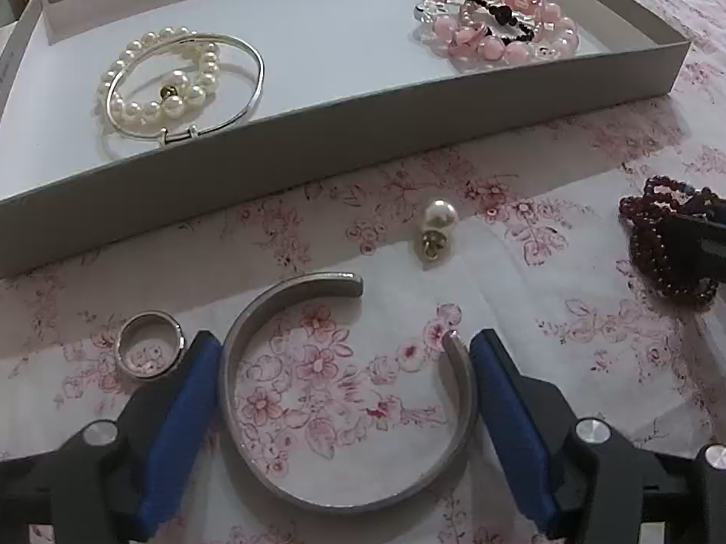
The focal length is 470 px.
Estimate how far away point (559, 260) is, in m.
0.143
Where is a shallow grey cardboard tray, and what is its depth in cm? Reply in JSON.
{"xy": [92, 208], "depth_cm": 12.9}
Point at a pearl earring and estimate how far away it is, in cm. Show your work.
Pixel: (441, 215)
Edge pixels: (426, 257), (446, 200)
Span in the image = sqrt((446 - 426)^2 + (257 - 200)^2) = 60 px
Real span: about 1.9 cm
Depth = focal length * real span / span in the image = 470 * 1.9 / 60 = 14.9 cm
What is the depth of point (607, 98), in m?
0.185
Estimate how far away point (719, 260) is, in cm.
11.1
